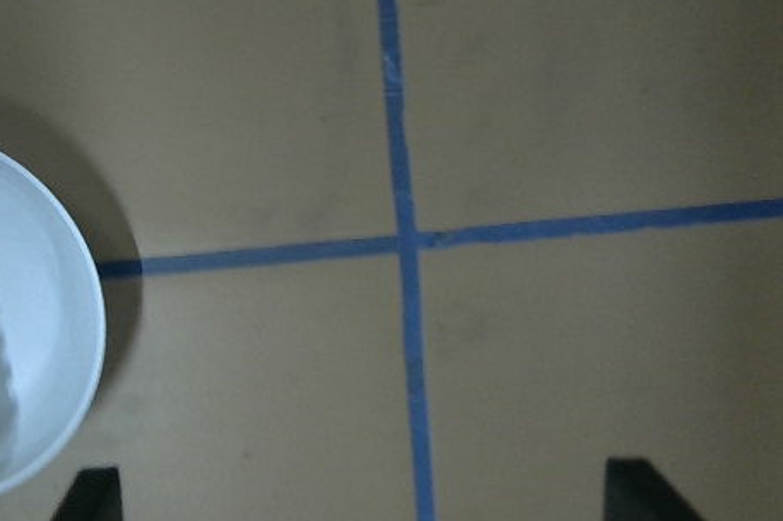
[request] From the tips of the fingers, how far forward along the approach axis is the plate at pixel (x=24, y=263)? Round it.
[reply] Approximately 29 cm.
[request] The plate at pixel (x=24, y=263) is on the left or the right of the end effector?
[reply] Left!
